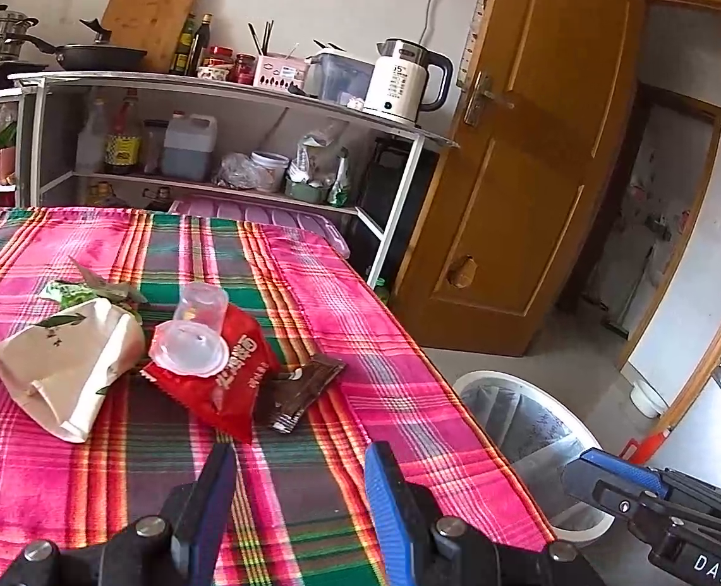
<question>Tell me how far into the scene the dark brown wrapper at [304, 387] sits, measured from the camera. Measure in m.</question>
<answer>Depth: 0.244 m.</answer>
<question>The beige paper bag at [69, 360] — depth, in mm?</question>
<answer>About 178 mm.</answer>
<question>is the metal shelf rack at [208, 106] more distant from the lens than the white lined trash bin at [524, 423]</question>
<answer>Yes.</answer>
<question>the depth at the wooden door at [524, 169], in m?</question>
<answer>The wooden door at [524, 169] sits about 1.218 m away.</answer>
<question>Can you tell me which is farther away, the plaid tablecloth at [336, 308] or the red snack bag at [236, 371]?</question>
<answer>Farther: the plaid tablecloth</answer>
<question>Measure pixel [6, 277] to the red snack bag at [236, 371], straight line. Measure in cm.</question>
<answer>Somewhere around 25.8 cm.</answer>
